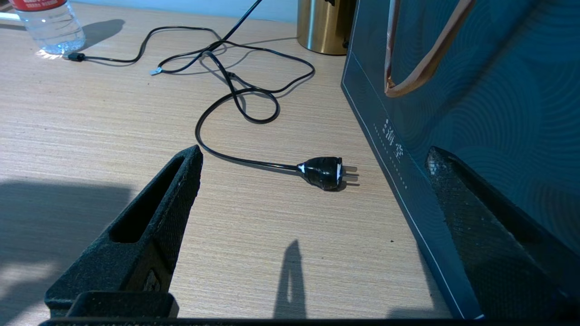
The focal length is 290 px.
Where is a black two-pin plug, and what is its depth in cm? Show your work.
Position in the image: (323, 170)
Edge pixels: (326, 156), (328, 190)
Size in the image = sqrt((328 - 326)**2 + (190 - 156)**2) = 34 px
Real size ~ 3.4 cm
Depth = focal length * real size / size in the image = 290 * 3.4 / 34 = 29.0 cm
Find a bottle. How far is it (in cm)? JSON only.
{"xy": [47, 15], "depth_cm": 40.8}
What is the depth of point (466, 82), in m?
0.188
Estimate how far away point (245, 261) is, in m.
0.239
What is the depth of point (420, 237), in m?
0.258
